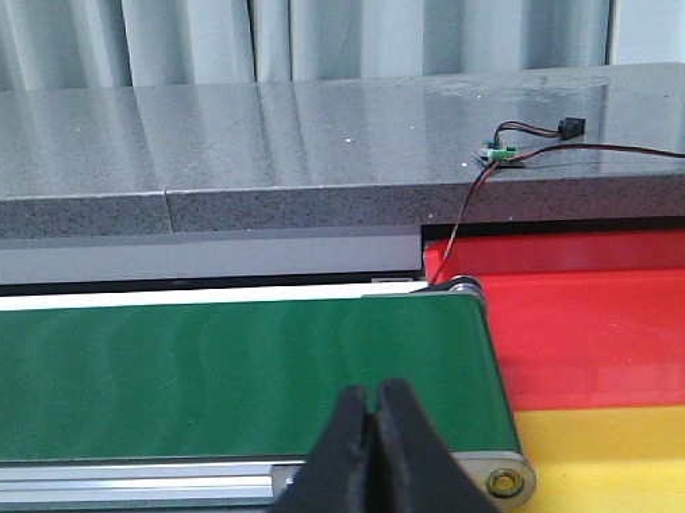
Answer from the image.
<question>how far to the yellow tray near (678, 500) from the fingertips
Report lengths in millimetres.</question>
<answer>294</answer>
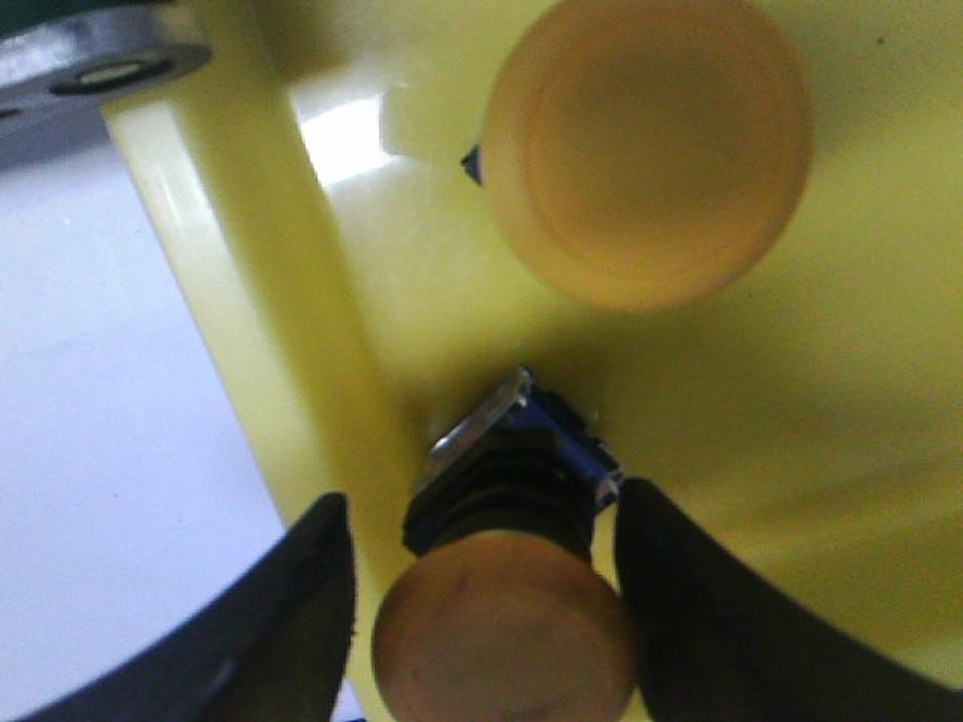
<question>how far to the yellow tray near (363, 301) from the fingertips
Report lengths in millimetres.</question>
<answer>72</answer>
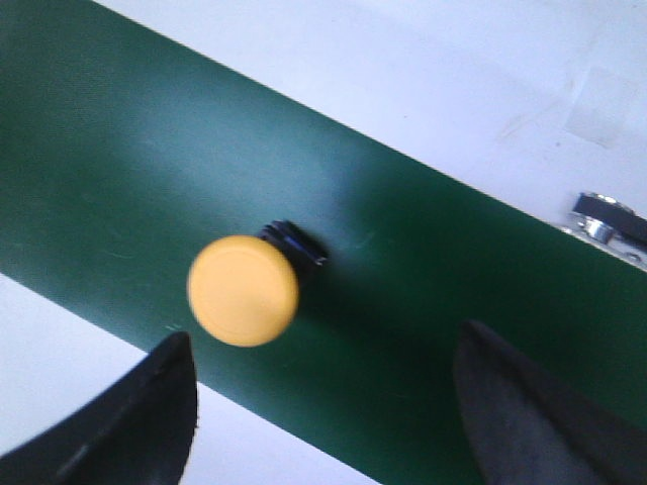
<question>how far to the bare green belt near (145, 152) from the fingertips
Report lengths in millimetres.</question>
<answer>173</answer>
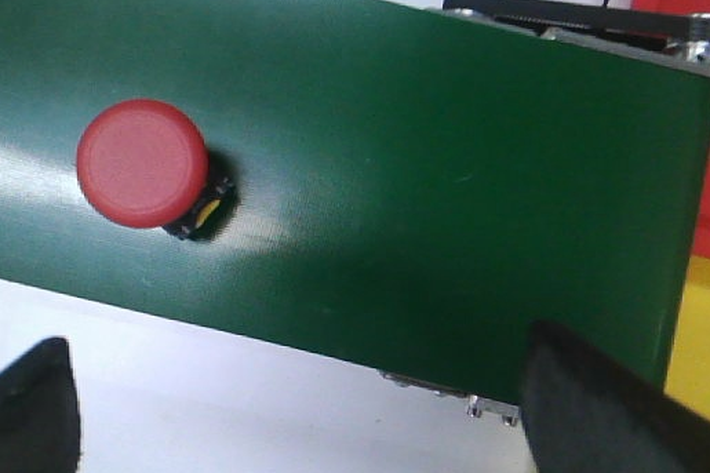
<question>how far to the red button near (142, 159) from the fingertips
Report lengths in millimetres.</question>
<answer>98</answer>
